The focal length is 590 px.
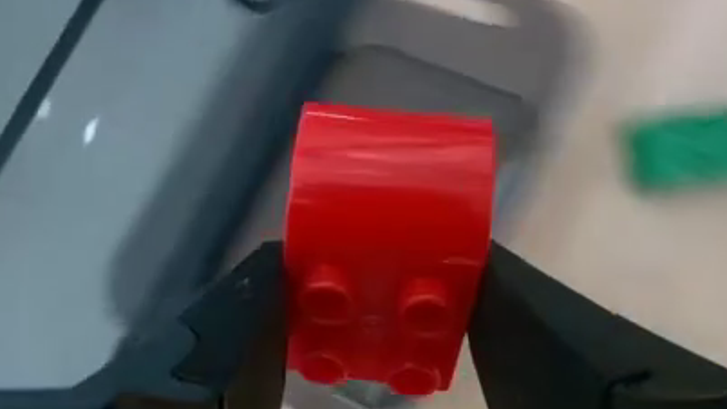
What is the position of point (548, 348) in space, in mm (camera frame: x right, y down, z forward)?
(23, 18, 75)

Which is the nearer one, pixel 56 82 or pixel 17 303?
pixel 17 303

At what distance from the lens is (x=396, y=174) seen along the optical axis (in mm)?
87

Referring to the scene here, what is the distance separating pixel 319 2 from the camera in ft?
0.895

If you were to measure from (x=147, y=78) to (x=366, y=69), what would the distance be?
1.182 m

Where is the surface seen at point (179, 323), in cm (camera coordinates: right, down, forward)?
(-2.3, 1.5, 7.4)

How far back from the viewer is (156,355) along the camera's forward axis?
0.216 ft

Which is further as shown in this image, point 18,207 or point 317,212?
point 18,207

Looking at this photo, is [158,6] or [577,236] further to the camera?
[158,6]

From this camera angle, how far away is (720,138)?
0.253 m

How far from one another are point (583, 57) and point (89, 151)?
1.304 metres

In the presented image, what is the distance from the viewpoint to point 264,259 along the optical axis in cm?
9.7

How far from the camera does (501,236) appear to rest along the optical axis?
283 mm

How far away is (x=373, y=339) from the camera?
9.9cm

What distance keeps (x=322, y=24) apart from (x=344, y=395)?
6.82 inches

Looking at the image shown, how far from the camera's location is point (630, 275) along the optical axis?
26.8 cm

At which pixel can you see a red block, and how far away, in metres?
(389,247), 0.091 metres

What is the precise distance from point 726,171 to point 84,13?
1565 millimetres
